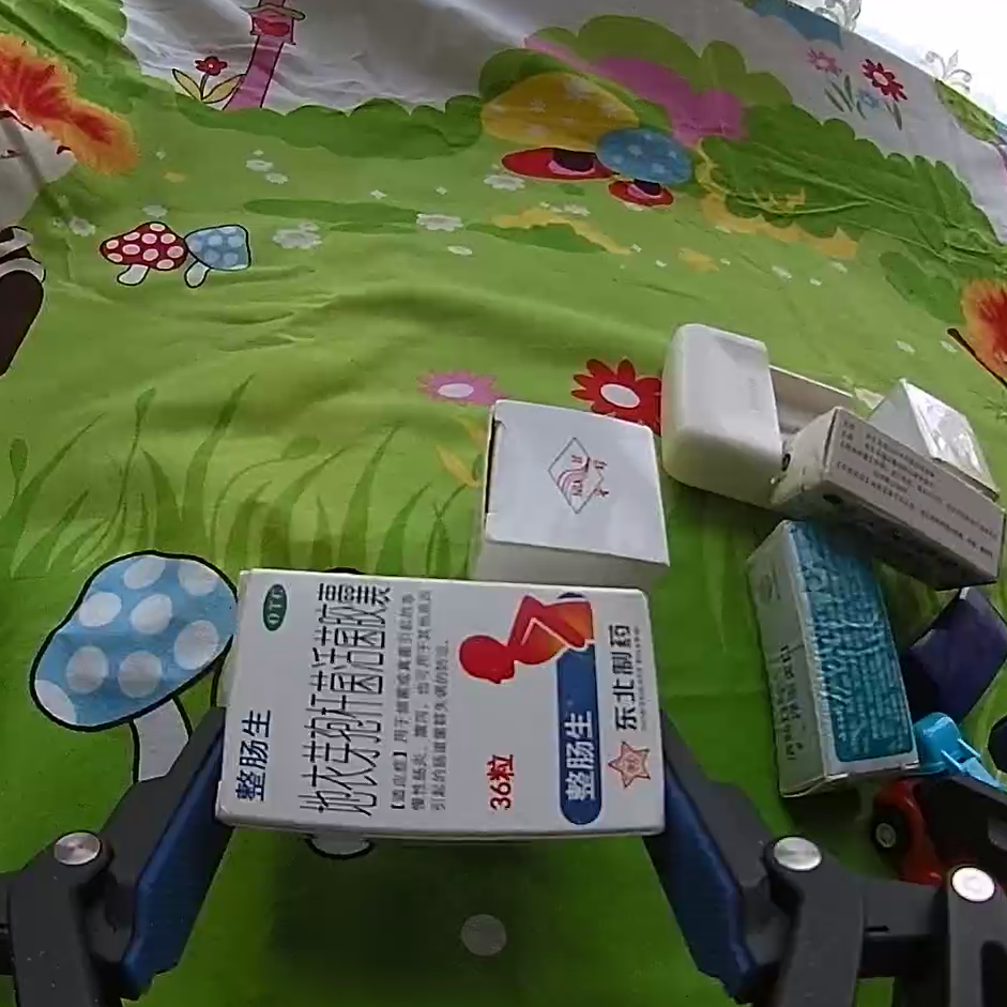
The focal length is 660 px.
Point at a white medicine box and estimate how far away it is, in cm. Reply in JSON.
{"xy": [573, 512], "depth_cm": 13.5}
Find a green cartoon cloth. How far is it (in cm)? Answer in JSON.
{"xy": [168, 270], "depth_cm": 23.2}
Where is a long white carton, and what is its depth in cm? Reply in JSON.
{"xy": [388, 704], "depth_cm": 9.3}
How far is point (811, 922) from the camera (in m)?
0.059
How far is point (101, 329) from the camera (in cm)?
20.9
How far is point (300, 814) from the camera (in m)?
0.085
